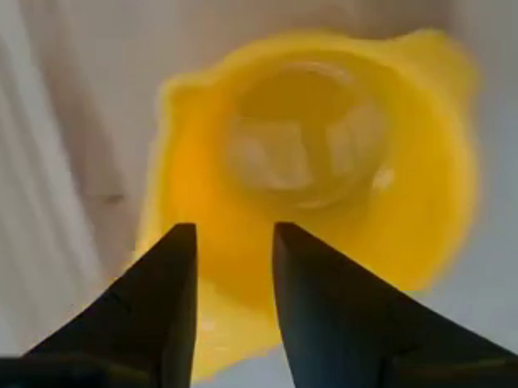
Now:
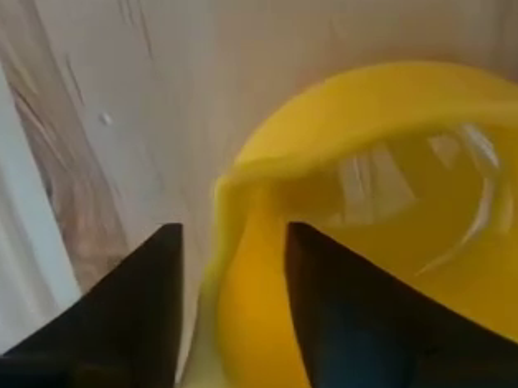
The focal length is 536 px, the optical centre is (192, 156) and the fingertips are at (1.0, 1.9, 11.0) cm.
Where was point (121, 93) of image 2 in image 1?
[115, 73]
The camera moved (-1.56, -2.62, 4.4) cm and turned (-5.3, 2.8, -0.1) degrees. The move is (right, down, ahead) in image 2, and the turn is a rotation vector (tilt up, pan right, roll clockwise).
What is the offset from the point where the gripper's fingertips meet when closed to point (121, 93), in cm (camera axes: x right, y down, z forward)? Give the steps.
Match in image 1: (115, 73)
Lens distortion: small
With the camera's turn undone = (115, 73) rotated by (5.3, -2.8, 0.1) degrees = (86, 20)
Disparity in y = 20 − 93 = -73 px
Pixels from centre = 20 − 156 = -136 px
Depth = (focal length × move down − pixels from centre × move ahead) / disparity = (536 × (-2.62) − (-136) × 4.4) / (-73) = (-1404.32 − (-598.4)) / (-73) = -805.92 / (-73) = 11.0 cm
Right of the camera = (x − centre x) × depth / focal length = (121 − 192) × 11.0 / 536 = -1.5 cm
Down from the camera = (y − centre y) × depth / focal length = (93 − 156) × 11.0 / 536 = -1.3 cm
From the fingertips = (right, down, depth) − fingertips = (-1.5, -1.3, 11.0) − (1.0, 1.9, 11.0) = (-2.5, -3.2, 0.0) cm
Would closing now pinch that exact spot? no
